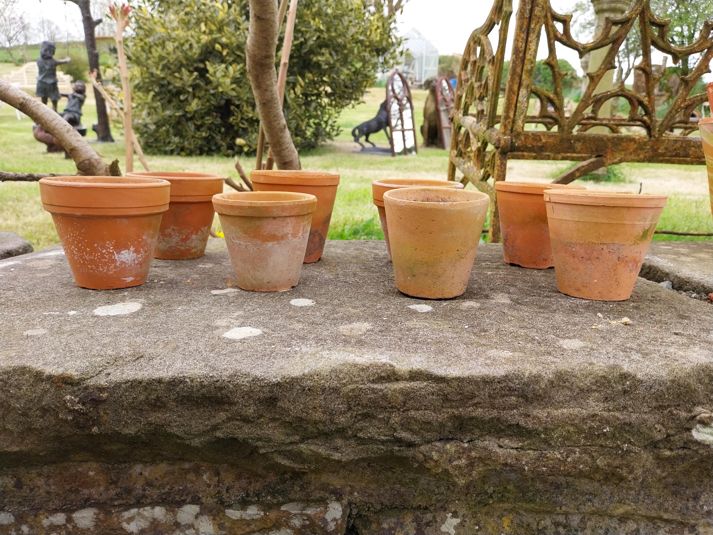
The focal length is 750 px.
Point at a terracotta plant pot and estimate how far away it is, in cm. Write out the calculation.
Location: (107, 226)
Opposite edges: (63, 176), (147, 274)
Apparent size = sqrt((147 - 63)**2 + (274 - 176)**2) = 129 px
Real size ~ 13.8 cm
Depth = focal length * real size / apparent size = 750 * 13.8 / 129 = 80.2 cm
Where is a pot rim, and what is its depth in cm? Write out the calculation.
Location: (103, 182)
Opposite edges: (39, 180), (170, 183)
Apparent size = sqrt((170 - 39)**2 + (183 - 180)**2) = 131 px
Real size ~ 14.2 cm
Depth = focal length * real size / apparent size = 750 * 14.2 / 131 = 81.3 cm
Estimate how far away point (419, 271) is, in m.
0.804
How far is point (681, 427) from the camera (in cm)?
71.7
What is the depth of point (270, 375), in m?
0.694
